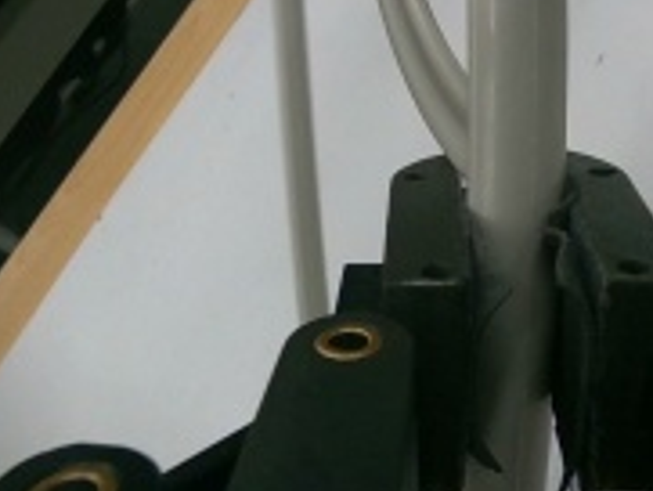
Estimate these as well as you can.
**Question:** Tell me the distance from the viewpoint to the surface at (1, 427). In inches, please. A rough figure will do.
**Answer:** 14

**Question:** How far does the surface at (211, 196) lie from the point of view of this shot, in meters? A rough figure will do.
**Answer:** 0.36

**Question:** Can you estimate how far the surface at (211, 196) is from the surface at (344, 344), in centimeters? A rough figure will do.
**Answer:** 29

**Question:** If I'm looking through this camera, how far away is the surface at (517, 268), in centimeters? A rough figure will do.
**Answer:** 10

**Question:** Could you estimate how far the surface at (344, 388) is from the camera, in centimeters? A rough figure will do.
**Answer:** 7

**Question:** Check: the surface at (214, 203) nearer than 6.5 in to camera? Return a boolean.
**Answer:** false

